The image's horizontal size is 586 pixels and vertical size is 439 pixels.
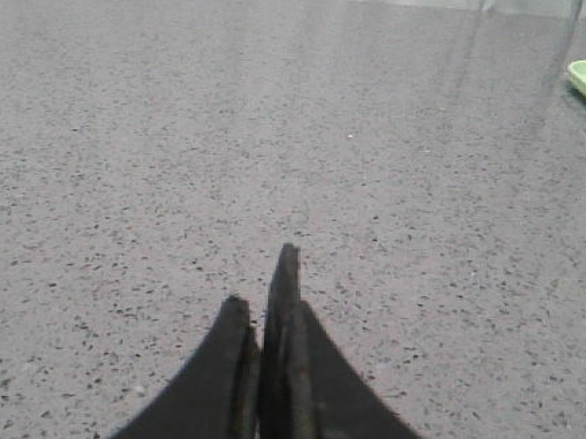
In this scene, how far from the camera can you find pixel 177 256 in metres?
0.26

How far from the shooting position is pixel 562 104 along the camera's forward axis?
47.2 centimetres

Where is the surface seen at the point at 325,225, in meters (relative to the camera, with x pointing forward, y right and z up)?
(0.294, 0.014, -0.003)

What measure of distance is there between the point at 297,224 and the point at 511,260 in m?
0.09

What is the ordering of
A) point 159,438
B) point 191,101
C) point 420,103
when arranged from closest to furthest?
point 159,438
point 191,101
point 420,103

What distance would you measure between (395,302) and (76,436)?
0.12 metres

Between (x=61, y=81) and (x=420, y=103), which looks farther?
(x=420, y=103)

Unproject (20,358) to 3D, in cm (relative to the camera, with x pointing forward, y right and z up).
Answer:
(20.7, -8.5, -4.3)

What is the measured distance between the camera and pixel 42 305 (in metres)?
0.23

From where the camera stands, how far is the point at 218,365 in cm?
9.0

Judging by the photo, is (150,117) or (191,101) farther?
(191,101)

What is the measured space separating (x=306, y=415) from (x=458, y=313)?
18.1 centimetres

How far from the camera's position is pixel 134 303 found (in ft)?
0.77

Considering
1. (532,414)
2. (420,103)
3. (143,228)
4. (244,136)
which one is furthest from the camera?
(420,103)

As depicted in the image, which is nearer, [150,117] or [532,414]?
[532,414]

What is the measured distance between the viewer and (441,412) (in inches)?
8.07

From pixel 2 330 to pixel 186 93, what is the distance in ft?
0.80

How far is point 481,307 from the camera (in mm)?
252

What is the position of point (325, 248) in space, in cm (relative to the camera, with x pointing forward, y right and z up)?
(27.7, 1.4, -1.2)

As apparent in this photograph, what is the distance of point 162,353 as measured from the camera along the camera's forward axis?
8.45 inches

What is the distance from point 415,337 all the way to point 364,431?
164 mm

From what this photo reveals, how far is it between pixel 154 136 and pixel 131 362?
0.592 ft

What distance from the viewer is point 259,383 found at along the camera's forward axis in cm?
11.0
